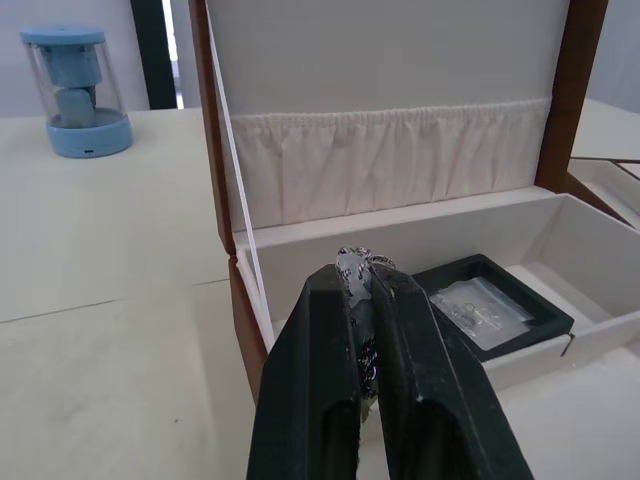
the spot at <413, 318> camera distance ... 70 mm
the spot at <86, 64> depth beyond the spot at <142, 310> ... 161 mm
lens-to-spot at <297, 200> distance ... 217 mm
measured distance the spot at <413, 318> to the spot at <388, 148> ... 169 mm
the spot at <388, 148> distance to camera ... 224 mm
farther target (the spot at <381, 93>, the spot at <270, 48>) ... the spot at <381, 93>
